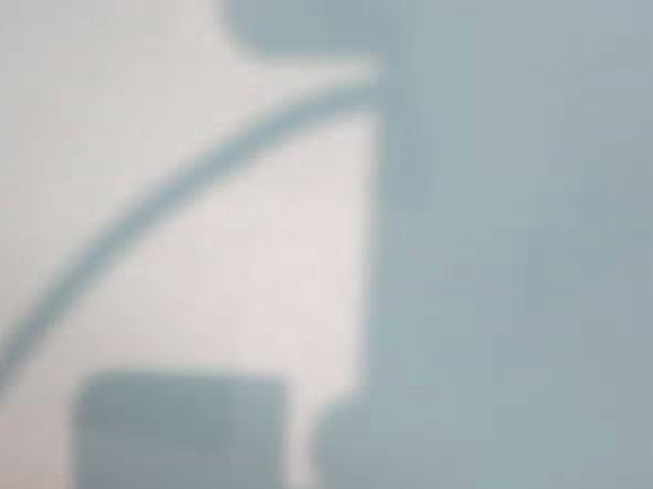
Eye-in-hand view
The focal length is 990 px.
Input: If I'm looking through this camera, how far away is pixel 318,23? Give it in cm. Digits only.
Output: 12.7
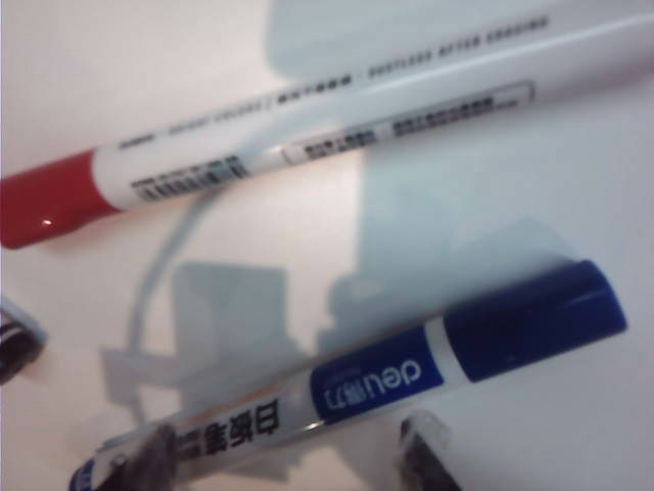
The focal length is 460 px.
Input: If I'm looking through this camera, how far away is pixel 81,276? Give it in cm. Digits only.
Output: 11.8
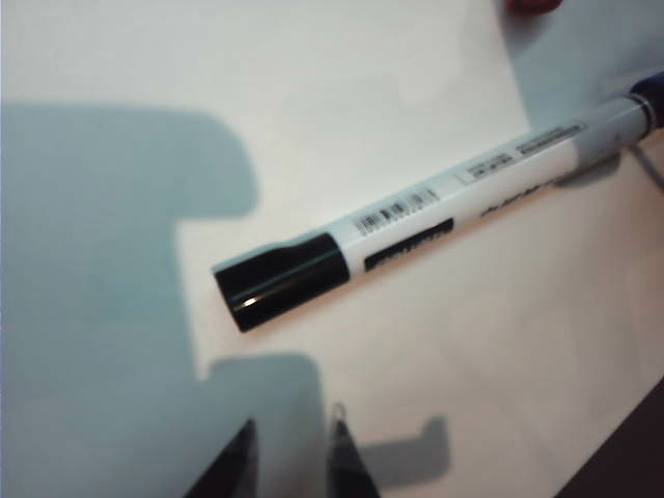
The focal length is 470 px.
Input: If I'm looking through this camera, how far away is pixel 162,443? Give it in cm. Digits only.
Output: 12.1
